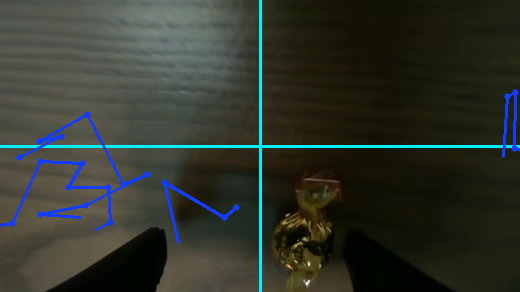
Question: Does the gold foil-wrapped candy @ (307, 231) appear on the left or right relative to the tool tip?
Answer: right

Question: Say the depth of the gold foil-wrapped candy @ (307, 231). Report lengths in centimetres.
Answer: 9.1

